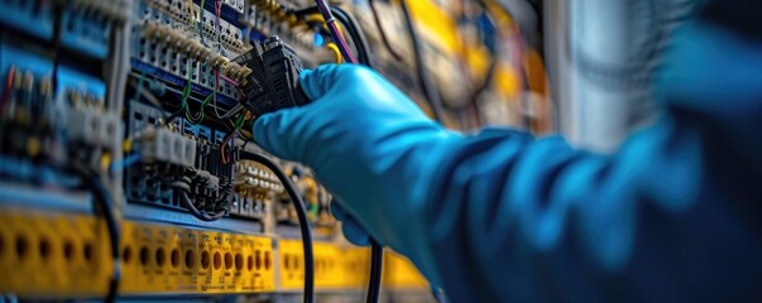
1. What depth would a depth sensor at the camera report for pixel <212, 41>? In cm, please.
approx. 99.5cm
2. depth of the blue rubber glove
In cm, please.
approx. 88.1cm
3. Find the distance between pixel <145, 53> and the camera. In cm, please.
approx. 92.3cm
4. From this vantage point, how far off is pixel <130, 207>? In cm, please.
approx. 90.8cm
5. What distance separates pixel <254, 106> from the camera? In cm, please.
approx. 99.3cm
